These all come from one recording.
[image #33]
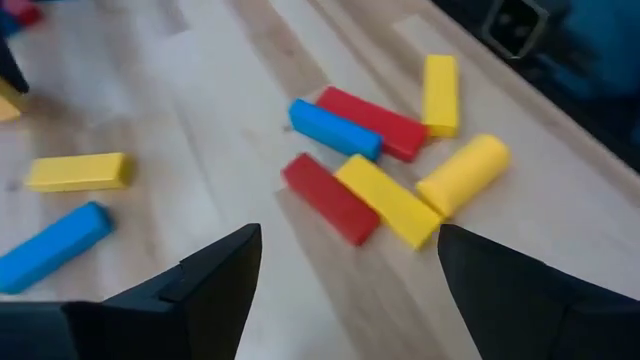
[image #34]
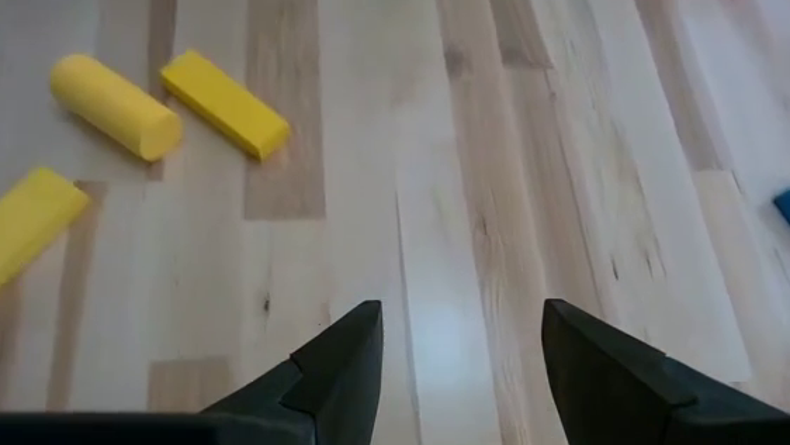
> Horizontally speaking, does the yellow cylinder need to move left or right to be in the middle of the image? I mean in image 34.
Right
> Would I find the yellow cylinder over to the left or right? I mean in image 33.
Right
